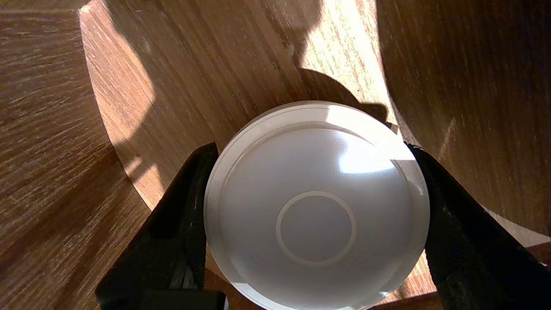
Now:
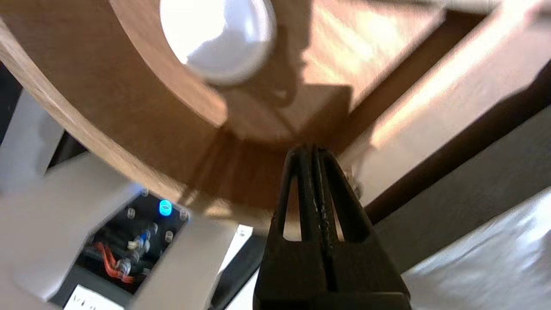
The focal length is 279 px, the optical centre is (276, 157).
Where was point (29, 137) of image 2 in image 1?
out of view
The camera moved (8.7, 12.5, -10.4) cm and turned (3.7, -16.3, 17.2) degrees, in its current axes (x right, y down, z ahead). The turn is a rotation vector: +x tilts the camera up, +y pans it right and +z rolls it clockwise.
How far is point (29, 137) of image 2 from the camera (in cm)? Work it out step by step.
Same point in image 1: out of view, so can't triangulate
Estimated depth: about 31.9 cm
